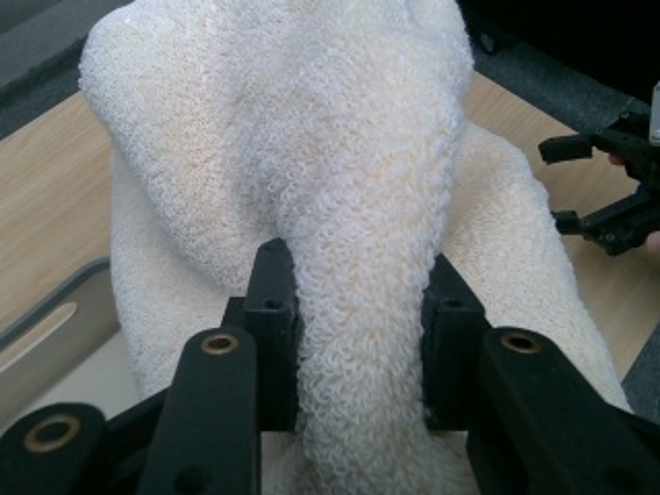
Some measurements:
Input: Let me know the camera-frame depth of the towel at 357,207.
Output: 8.8 cm
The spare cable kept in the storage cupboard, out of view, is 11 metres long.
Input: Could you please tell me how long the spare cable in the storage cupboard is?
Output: It is 11 metres long.
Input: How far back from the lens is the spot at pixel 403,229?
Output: 8.7 cm
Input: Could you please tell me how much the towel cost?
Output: I'm sorry, but I can't tell the towel's price from a photo.
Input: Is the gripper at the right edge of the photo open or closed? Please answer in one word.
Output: Open
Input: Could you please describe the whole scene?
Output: A black gripper is holding a fluffy, cream-white towel above a light wood-patterned surface. Part of a pale container with a handle slot is visible at the lower left, and another black gripper is at the right edge. Dark grey flooring can be seen in the background.
